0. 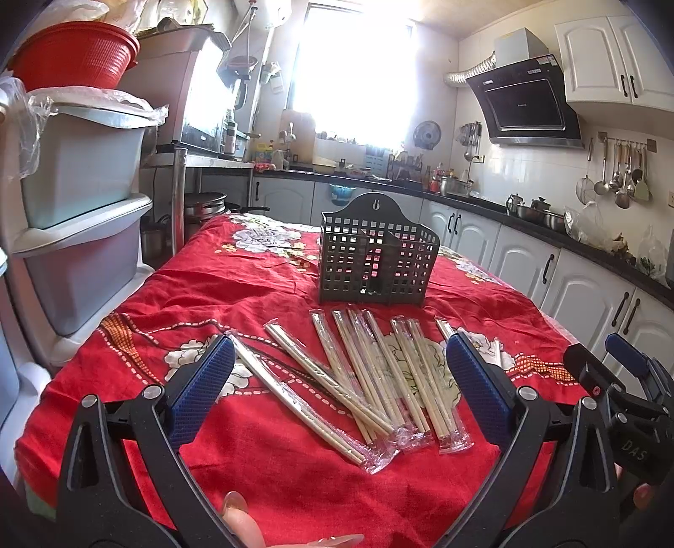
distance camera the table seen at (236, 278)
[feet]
1.3 feet
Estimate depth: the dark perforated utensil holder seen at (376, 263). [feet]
1.2 feet
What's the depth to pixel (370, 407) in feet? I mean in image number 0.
0.7 feet
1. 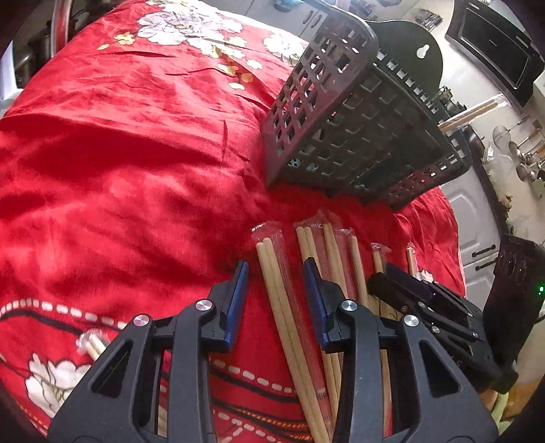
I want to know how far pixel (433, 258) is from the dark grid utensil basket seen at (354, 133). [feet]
0.8 feet
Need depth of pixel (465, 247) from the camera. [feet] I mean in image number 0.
4.5 feet
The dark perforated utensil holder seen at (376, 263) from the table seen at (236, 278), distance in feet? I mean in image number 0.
0.7 feet
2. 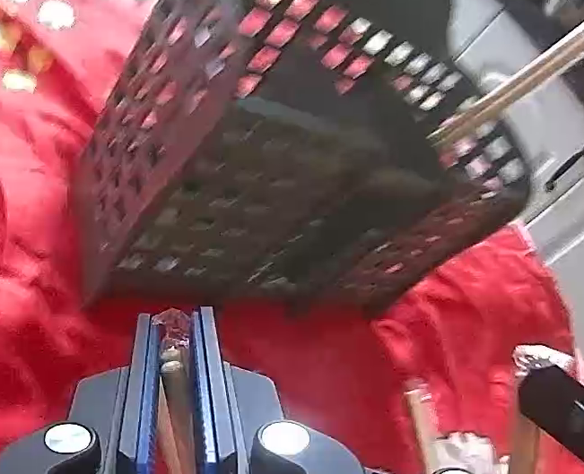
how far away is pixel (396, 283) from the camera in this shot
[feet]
0.9 feet
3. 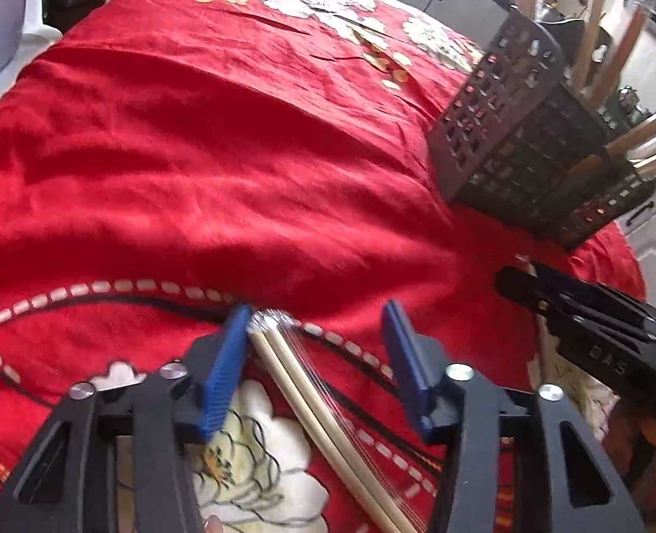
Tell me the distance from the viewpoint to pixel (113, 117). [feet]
0.4 feet
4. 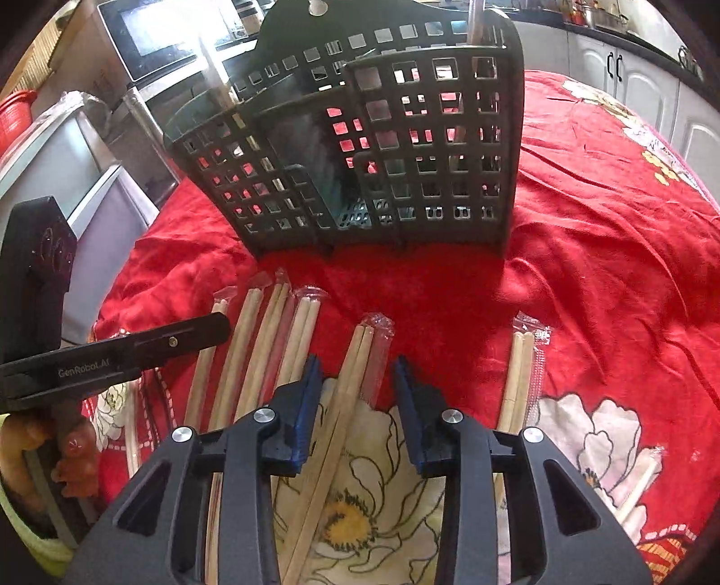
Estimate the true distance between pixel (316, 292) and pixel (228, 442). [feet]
0.3 feet
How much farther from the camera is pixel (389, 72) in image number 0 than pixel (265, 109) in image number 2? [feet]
6.0 feet
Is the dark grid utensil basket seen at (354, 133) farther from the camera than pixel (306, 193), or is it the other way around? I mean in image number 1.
pixel (306, 193)
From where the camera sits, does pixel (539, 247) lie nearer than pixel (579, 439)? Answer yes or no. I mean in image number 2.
no
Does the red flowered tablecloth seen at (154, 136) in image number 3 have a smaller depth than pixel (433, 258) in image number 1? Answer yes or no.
yes
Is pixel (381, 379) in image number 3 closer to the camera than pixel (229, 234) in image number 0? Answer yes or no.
yes
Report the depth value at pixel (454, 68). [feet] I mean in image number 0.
6.4 feet
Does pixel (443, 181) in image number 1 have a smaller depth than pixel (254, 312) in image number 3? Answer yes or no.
no
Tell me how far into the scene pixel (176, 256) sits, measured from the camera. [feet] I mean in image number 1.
0.3 feet
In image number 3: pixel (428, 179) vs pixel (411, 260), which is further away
pixel (428, 179)
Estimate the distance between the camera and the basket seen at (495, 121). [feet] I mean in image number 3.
0.5 feet
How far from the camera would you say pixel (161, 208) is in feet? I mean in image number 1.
0.3 feet
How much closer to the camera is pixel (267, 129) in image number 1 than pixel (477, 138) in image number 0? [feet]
5.6 feet
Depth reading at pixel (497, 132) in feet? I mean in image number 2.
0.9 feet
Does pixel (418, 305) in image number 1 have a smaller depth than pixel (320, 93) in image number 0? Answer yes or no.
yes
